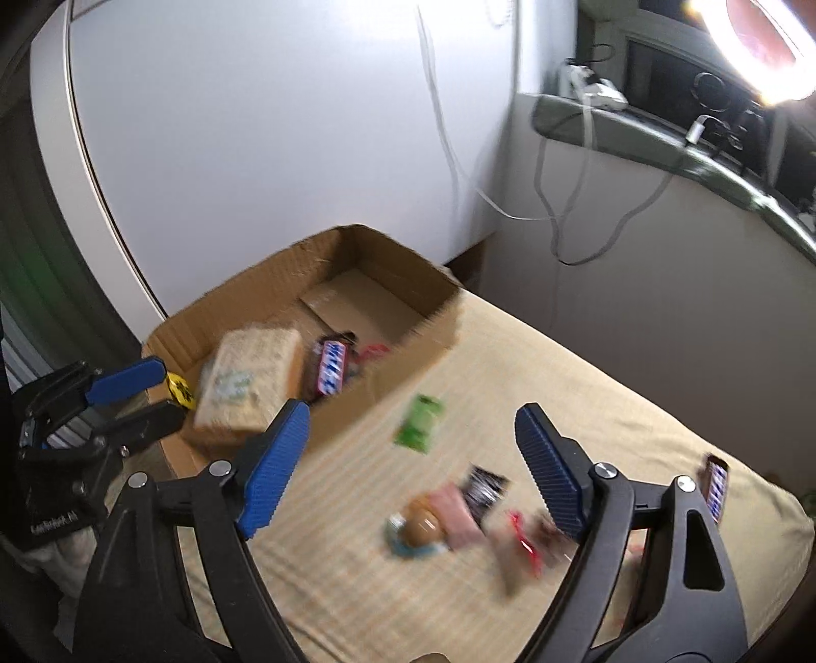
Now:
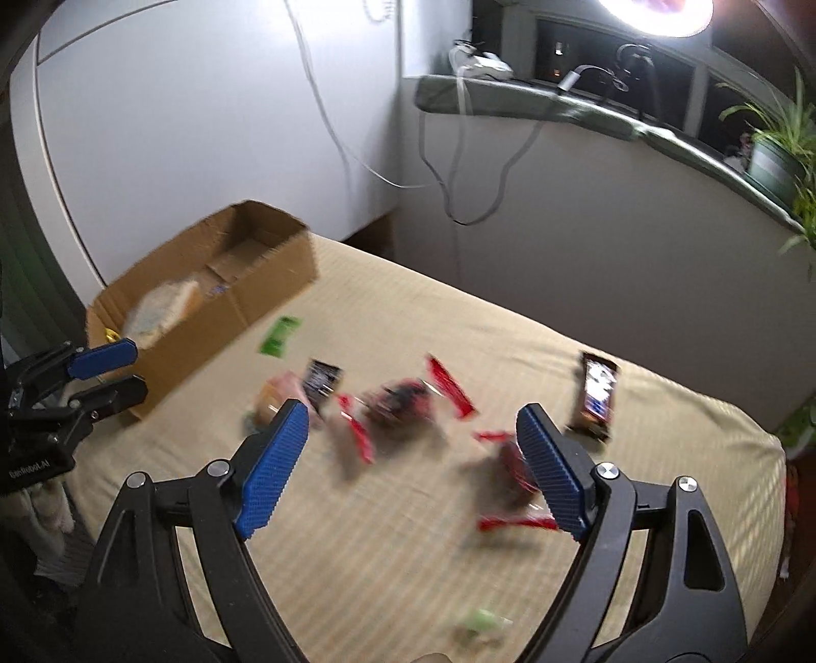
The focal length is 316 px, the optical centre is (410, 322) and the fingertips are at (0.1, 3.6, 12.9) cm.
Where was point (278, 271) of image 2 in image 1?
[424, 345]
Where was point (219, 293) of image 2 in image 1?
[346, 367]
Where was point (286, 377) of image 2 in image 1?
[447, 489]
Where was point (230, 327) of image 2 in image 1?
[357, 407]
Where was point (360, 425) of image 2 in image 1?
[531, 545]
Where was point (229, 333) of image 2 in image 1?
[353, 413]
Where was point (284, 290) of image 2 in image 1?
[421, 361]
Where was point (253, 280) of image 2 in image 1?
[399, 360]
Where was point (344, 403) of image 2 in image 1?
[515, 521]
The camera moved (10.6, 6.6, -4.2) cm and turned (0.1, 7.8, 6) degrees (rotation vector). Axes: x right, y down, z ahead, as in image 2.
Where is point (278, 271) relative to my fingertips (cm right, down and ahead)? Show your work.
Same point in image 1: (424, 345)
Lens distortion: too large to triangulate
Depth ≈ 28.0 cm
Right of the camera ≈ -12.6 cm
Down from the camera ≈ -4.8 cm
Offset = (right, down, depth) - fingertips = (-12.6, -4.8, 28.0) - (0.1, 3.6, 12.9) = (-12.7, -8.4, 15.1) cm
Would the fingertips close on that exact spot? no
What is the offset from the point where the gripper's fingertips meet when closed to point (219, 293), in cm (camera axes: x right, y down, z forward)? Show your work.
Same point in image 1: (346, 367)
Lens distortion: too large to triangulate
Depth ≈ 23.0 cm
Right of the camera ≈ -16.1 cm
Down from the camera ≈ -2.4 cm
Offset = (right, down, depth) - fingertips = (-16.1, -2.4, 23.0) - (0.1, 3.6, 12.9) = (-16.2, -6.0, 10.1) cm
Would the fingertips close on that exact spot? no
